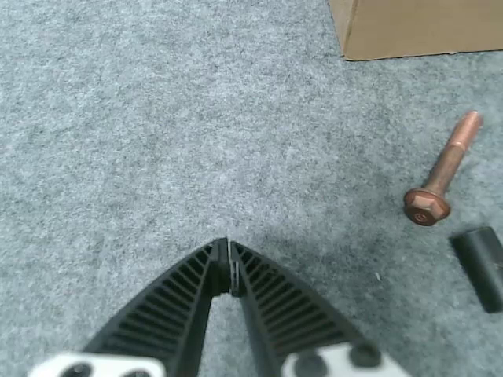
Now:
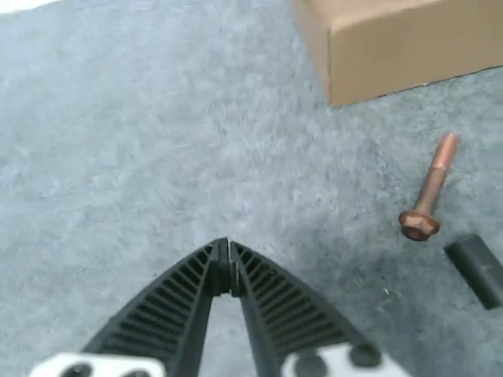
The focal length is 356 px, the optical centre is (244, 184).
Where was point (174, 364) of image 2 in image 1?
on the gripper
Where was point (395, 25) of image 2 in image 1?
out of view
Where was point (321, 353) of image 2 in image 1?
on the gripper
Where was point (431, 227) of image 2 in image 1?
moved
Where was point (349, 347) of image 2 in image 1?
on the gripper
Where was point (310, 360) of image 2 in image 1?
on the gripper
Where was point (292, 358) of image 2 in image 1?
on the gripper
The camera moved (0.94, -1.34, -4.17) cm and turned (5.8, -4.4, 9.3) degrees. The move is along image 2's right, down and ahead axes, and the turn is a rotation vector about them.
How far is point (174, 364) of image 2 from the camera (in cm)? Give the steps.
Match in image 1: it moves with the camera, so can't triangulate
Depth ≈ 7.7 cm
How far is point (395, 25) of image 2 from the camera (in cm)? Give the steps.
Match in image 1: out of view, so can't triangulate
Depth ≈ 20.9 cm
